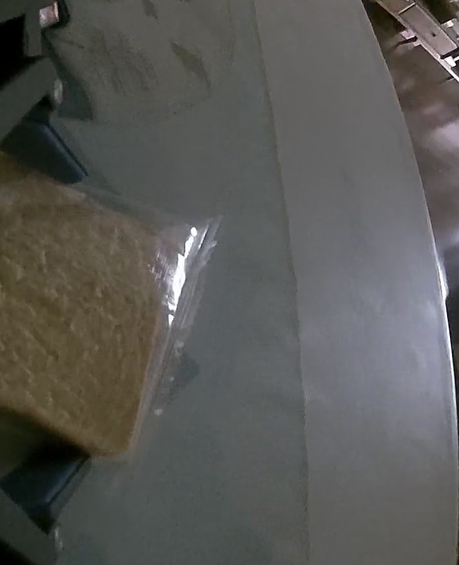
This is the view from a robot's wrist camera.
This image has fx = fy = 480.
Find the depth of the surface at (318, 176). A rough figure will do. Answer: Approximately 29 cm.
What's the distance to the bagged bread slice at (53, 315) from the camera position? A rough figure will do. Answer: About 12 cm.
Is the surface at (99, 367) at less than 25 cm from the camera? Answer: yes
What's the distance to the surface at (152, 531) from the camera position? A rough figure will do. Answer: Estimated at 16 cm.
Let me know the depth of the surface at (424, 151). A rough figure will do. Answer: 243 cm or so.
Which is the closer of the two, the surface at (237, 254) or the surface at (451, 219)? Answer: The surface at (237, 254) is closer.
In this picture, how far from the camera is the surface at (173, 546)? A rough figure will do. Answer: Depth: 17 cm.
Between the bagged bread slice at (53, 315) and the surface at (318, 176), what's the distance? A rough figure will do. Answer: The distance is about 22 cm.
